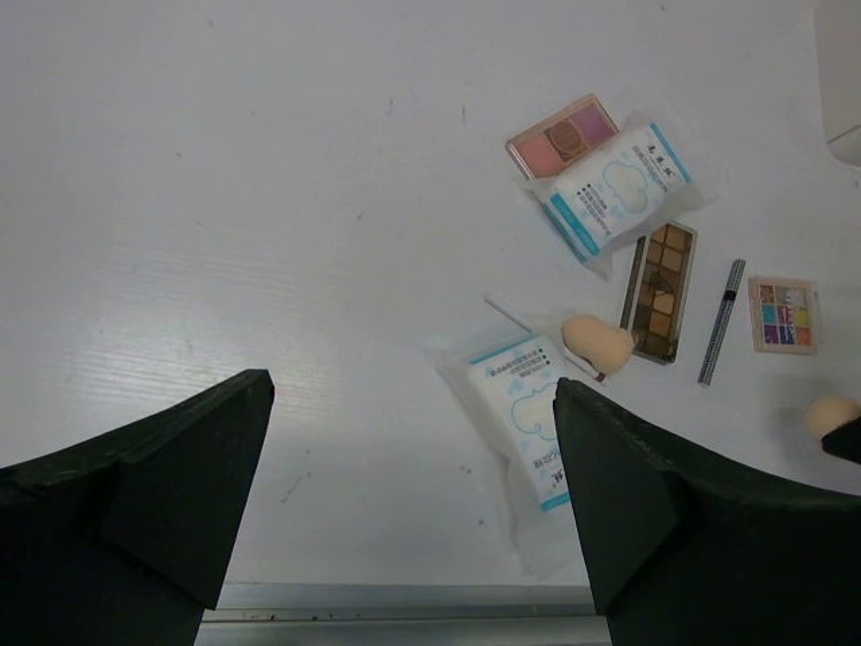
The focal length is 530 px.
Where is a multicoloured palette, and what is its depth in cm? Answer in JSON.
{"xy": [783, 315], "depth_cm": 49.6}
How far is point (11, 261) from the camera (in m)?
0.350
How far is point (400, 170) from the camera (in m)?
0.429
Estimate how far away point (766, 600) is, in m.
0.061
